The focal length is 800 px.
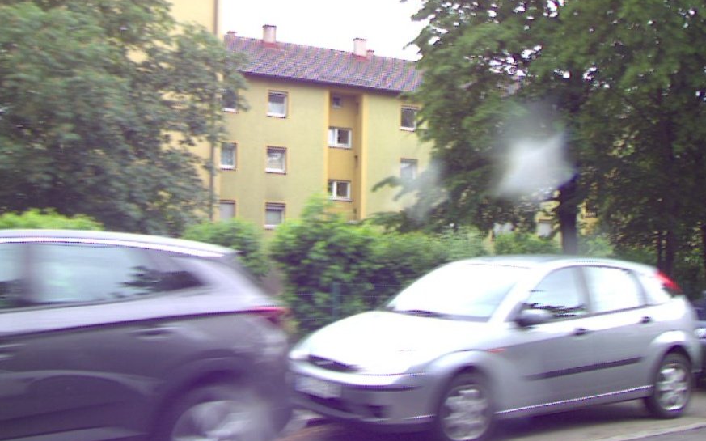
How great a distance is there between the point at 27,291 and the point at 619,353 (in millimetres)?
5315

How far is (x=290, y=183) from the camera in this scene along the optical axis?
40733mm

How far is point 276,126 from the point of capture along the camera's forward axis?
133 feet

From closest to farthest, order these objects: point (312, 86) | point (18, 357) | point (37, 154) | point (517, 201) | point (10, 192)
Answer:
1. point (18, 357)
2. point (37, 154)
3. point (10, 192)
4. point (517, 201)
5. point (312, 86)

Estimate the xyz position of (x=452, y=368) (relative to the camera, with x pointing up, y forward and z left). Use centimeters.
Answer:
(-110, 625, -75)

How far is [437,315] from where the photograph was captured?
641 cm

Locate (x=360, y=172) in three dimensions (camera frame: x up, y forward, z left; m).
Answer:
(2.41, 42.64, -0.30)

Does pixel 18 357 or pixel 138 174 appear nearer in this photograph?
pixel 18 357

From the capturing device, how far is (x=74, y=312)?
4.25m

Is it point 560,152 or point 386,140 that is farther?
point 386,140

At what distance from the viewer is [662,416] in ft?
24.6

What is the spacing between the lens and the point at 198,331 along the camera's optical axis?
4600 millimetres

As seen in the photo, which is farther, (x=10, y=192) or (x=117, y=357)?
(x=10, y=192)

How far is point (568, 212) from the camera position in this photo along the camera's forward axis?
2275 cm

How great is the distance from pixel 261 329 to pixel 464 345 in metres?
2.07

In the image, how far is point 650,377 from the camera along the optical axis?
25.1 ft

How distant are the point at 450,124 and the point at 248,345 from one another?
17.1m

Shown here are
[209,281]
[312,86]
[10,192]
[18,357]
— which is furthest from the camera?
[312,86]

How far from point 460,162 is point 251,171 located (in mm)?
19381

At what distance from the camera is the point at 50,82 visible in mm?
16124

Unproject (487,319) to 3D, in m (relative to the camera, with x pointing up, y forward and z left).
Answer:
(-0.76, 6.49, -1.05)

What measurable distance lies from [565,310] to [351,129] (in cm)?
3666

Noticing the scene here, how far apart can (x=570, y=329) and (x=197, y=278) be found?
3564 mm
